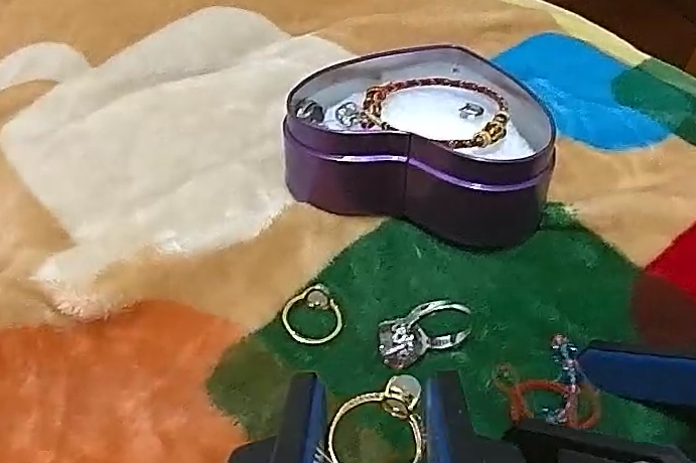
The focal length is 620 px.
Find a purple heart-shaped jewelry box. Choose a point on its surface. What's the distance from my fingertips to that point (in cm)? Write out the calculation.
Where the fingertips would meet: at (377, 399), depth ≈ 13.1 cm
Purple heart-shaped jewelry box: at (463, 194), depth ≈ 20.4 cm
Forward = object depth - fingertip depth = 20.4 - 13.1 = 7.3 cm
Right of the fingertips ≈ 2.9 cm
Down from the fingertips ≈ -4.9 cm
Straight-line distance = √(forward² + right² + down²) = √(7.3² + 2.9² + (-4.9)²) = 9.3 cm
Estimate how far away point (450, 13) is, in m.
0.346
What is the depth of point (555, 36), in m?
0.346
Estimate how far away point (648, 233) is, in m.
0.229
